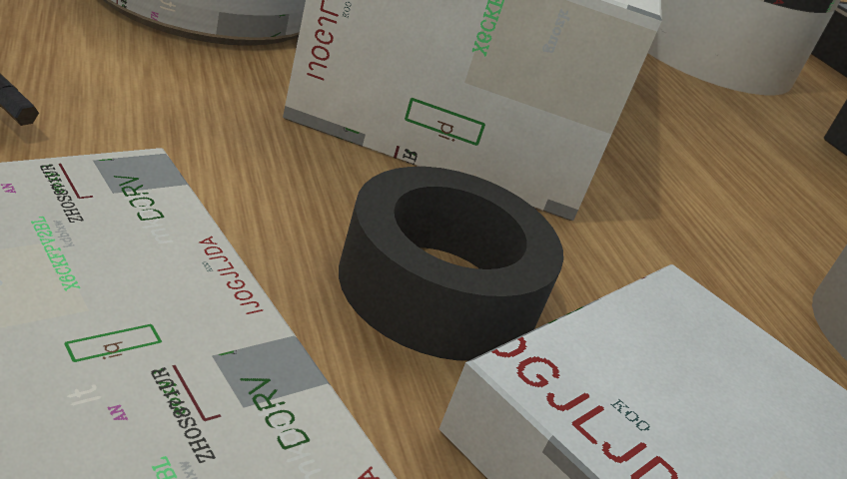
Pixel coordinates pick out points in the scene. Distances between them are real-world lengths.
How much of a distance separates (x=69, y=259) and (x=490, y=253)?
106mm

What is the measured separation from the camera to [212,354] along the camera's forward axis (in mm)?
135

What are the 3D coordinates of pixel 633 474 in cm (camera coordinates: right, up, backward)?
(3.6, -4.0, -15.0)

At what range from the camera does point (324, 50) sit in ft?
0.801

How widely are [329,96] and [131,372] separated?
0.454 ft

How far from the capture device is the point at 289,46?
0.301 m

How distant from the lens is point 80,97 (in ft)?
0.784

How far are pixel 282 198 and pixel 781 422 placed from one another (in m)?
0.129

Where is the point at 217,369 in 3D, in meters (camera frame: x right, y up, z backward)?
(-0.031, -0.020, -0.133)

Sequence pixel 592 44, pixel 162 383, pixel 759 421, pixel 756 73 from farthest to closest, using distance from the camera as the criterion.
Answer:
pixel 756 73 > pixel 592 44 > pixel 759 421 > pixel 162 383

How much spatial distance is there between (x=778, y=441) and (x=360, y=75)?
0.144 meters

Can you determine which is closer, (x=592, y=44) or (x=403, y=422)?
(x=403, y=422)

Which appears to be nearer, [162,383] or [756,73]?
[162,383]

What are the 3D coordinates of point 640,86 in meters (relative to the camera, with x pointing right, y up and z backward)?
(0.090, 0.063, -0.361)

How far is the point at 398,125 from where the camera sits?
251 mm

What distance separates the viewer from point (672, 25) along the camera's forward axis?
386 mm

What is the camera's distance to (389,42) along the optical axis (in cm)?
23.9

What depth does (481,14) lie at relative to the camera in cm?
22.9

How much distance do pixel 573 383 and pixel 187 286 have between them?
0.073 meters

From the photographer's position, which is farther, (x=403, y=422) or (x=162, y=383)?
(x=403, y=422)

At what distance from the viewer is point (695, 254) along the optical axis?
25.9 centimetres

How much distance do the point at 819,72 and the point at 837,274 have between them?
241 millimetres

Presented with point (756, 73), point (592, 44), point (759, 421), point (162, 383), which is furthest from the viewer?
point (756, 73)
